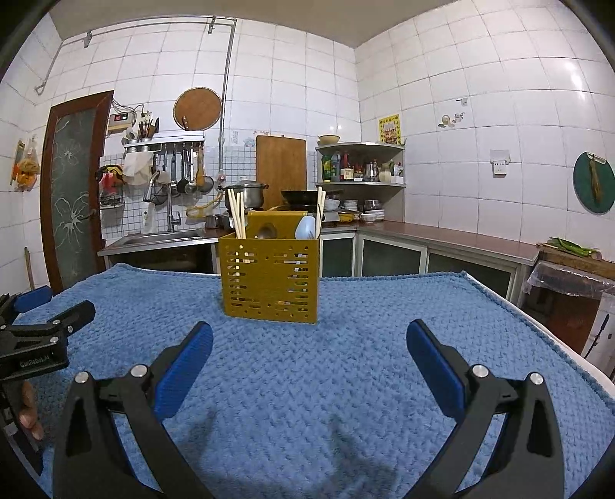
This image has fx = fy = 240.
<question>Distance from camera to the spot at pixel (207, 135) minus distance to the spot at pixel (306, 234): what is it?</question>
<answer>around 1.04 m</answer>
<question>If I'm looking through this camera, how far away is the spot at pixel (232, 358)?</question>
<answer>around 0.25 m</answer>
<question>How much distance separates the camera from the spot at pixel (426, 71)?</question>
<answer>around 1.27 m</answer>
